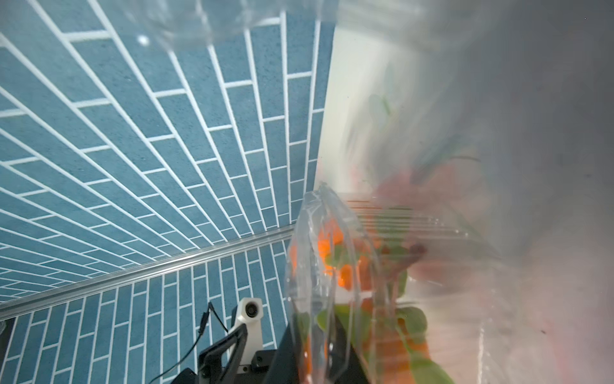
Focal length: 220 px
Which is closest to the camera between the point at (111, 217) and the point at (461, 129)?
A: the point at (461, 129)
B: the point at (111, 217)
A: the point at (461, 129)
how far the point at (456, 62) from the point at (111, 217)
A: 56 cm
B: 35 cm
A: 56 cm
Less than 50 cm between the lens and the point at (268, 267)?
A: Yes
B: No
B: No
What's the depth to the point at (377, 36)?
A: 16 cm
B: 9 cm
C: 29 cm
A: 16 cm
